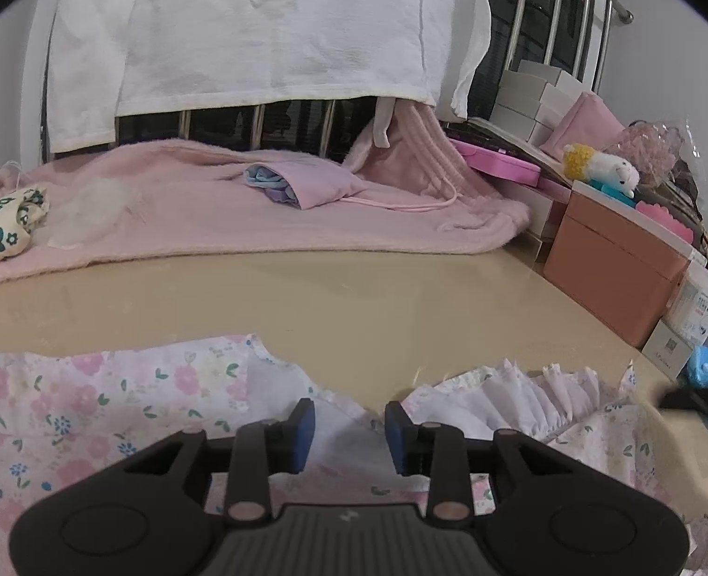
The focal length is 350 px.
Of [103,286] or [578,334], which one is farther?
[578,334]

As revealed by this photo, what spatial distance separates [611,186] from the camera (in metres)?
0.361

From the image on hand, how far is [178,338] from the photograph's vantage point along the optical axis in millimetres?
205

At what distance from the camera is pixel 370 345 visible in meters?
0.237

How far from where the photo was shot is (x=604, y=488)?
5.2 centimetres

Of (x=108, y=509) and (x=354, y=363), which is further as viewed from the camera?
(x=354, y=363)

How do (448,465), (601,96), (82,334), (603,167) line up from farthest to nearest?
(601,96) > (603,167) > (82,334) > (448,465)

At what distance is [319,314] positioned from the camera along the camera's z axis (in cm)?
25.9

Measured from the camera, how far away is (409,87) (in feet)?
1.636

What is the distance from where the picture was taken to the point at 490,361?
0.804 feet

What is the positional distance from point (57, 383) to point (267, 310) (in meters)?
0.155

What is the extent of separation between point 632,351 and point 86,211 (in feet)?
2.044

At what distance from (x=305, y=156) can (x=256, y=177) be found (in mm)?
146

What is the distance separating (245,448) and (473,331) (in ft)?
0.771

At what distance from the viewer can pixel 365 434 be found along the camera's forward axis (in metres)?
0.149

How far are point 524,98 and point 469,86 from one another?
0.121m

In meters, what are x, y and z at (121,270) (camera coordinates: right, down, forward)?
(-0.204, -0.021, 0.260)

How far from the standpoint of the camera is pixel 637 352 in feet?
1.002

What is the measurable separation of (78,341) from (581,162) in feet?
1.898

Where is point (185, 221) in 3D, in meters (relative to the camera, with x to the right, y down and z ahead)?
(-0.175, -0.073, 0.334)

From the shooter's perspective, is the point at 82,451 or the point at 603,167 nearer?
the point at 82,451

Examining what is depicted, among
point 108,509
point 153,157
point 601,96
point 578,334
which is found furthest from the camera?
point 601,96

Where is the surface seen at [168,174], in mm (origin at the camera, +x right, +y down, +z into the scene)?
(-262, -169, 433)
